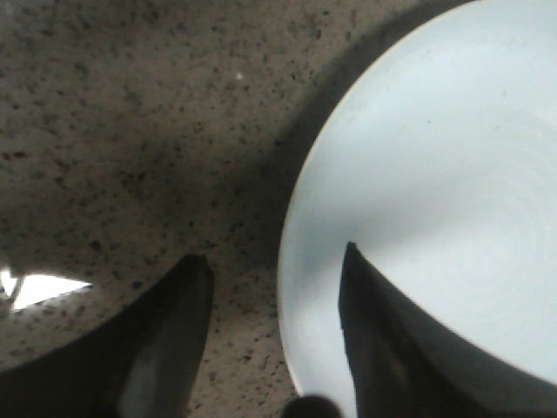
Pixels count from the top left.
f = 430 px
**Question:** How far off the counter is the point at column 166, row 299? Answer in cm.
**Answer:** 4.5 cm

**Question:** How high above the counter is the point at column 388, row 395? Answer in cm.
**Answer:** 6.8 cm

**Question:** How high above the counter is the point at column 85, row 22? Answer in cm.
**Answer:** 0.0 cm

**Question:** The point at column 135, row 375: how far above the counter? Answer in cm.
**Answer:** 6.7 cm

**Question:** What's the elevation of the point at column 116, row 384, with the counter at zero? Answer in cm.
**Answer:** 7.3 cm

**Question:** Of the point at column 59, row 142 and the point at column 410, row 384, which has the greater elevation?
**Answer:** The point at column 410, row 384

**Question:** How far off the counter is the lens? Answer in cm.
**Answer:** 13.9 cm

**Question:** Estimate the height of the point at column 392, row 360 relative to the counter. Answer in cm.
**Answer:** 6.8 cm

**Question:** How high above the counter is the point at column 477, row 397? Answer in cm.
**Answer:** 9.2 cm

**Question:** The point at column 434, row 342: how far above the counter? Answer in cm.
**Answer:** 7.5 cm

